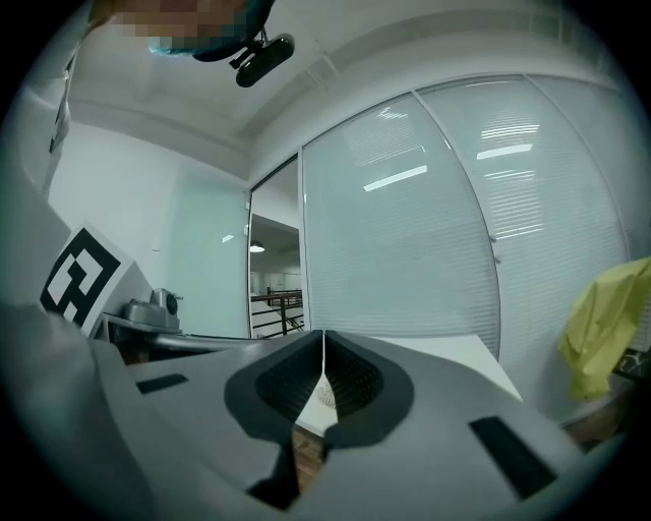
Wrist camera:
In the real scene, point x=400, y=333 and the table at x=450, y=354 are separated by 11 inches, point to point.
In this image, the depth of point x=400, y=333 is roughly 26 inches.
The table at x=450, y=354 has a depth from the camera of 16 inches.
